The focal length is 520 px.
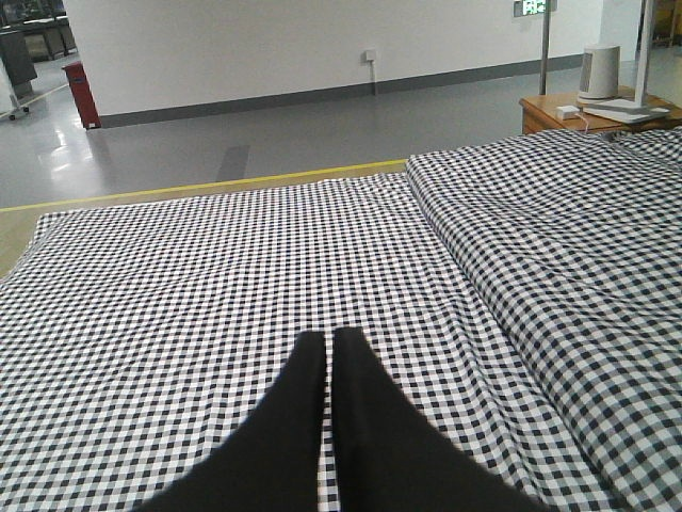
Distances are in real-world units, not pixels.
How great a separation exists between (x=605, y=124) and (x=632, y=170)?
2.008 ft

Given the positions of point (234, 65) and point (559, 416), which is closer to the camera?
point (559, 416)

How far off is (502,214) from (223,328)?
0.571 m

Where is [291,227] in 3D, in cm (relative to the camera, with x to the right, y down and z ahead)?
(-8.7, -1.5, 125.7)

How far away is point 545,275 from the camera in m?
0.812

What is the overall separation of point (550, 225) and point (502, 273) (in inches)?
7.14

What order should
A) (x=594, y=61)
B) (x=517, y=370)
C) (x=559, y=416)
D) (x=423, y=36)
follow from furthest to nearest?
(x=423, y=36)
(x=594, y=61)
(x=517, y=370)
(x=559, y=416)

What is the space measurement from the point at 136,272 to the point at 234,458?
45.27 inches

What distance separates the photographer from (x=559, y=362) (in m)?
0.665

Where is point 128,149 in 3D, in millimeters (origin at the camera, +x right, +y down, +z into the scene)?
(-1507, -637, 4009)

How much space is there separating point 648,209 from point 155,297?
926 mm

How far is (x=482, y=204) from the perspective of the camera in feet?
3.614

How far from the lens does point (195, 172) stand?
3.340 meters

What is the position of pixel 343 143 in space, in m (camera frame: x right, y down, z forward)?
(0.103, -0.601, 3.494)

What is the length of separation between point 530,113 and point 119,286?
1.563 metres

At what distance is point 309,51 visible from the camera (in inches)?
174.91

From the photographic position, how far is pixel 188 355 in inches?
33.93

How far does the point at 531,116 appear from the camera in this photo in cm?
195.5

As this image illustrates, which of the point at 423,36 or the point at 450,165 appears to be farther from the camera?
the point at 423,36

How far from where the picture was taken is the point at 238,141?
3.814 meters

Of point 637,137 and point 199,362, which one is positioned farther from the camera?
point 637,137

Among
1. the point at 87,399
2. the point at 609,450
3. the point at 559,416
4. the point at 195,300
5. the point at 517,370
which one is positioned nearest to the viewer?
the point at 609,450

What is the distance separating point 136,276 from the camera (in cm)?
113.2
